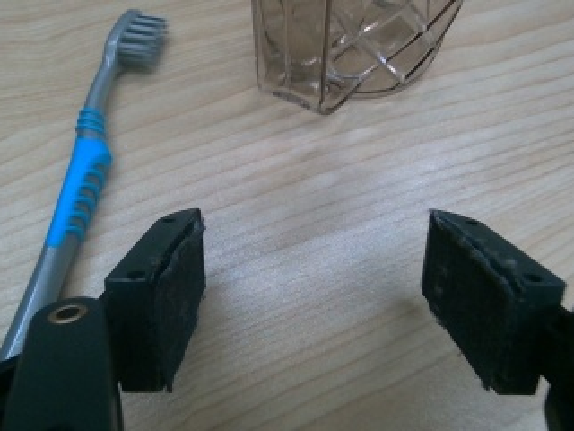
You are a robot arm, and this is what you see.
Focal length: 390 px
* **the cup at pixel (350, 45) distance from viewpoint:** 11 cm
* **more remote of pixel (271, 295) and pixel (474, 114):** pixel (474, 114)
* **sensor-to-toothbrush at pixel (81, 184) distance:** 11 cm
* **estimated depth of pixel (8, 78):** 14 cm
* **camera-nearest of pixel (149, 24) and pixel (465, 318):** pixel (465, 318)
